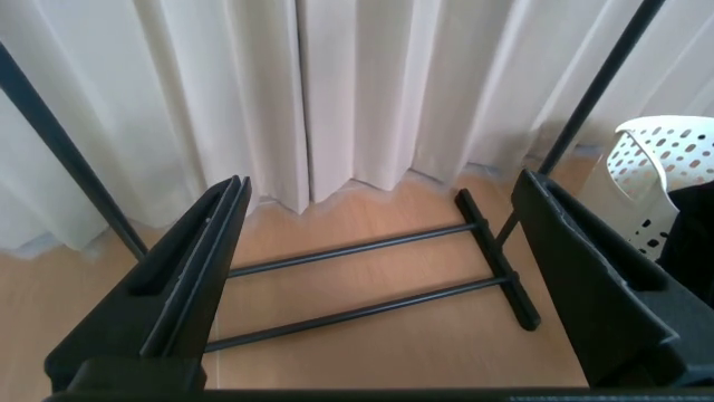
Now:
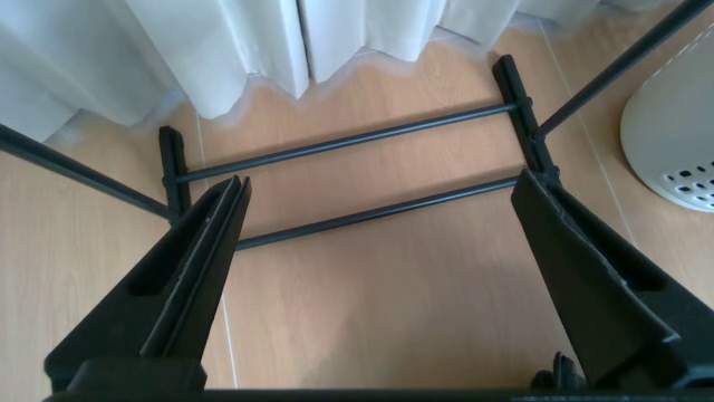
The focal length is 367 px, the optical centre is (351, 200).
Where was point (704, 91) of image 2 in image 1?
[603, 206]
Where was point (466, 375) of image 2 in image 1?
out of view
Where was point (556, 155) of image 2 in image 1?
[514, 265]
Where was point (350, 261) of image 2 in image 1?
[342, 356]
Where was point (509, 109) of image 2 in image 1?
[471, 228]
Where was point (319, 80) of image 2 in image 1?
[317, 201]
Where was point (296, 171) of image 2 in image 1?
[295, 276]
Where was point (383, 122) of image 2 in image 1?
[369, 238]
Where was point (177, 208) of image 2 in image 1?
hidden
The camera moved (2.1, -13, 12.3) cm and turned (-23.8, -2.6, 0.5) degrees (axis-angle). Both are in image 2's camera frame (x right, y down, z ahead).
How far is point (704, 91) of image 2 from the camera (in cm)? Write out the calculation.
Match in image 1: (603, 206)
Lens distortion: small
With the camera's turn undone = (603, 206) rotated by (23.8, 2.6, -0.5) degrees = (652, 40)
Disparity in x = 652 - 704 = -52 px
Pixels from centre = 652 - 351 = 301 px
Depth = (focal length * move right - pixels from centre * move ahead) / disparity = (367 * 2.1 - 301 * 12.3) / (-52) = (770.7 - 3702.3) / (-52) = -2931.6 / (-52) = 56.4 cm
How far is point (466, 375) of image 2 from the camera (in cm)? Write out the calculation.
Match in image 1: out of view, so can't triangulate
Depth by eye ≈ 66.4 cm
